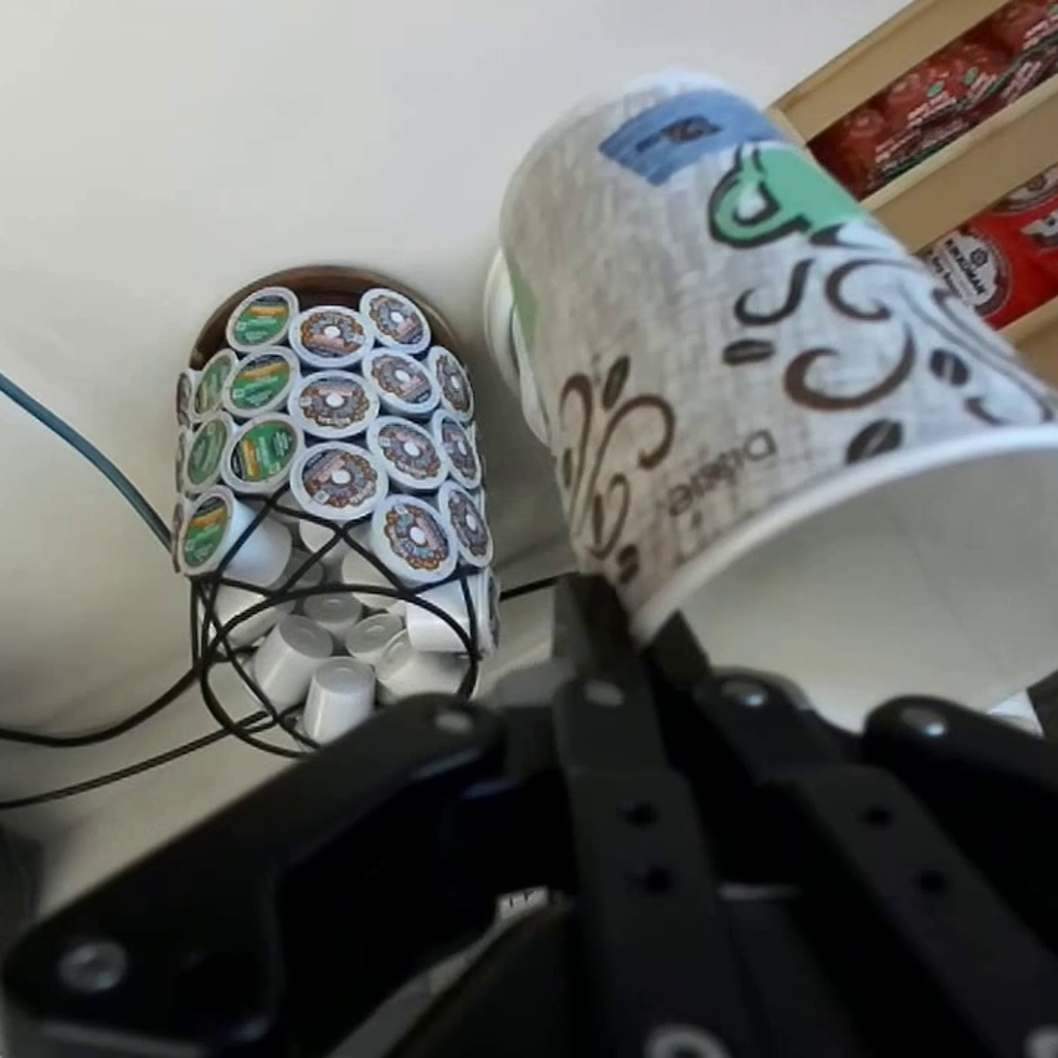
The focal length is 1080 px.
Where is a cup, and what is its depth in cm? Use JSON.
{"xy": [753, 335], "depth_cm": 15.0}
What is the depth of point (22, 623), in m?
0.912
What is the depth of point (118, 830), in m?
1.014
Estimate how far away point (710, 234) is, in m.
0.165
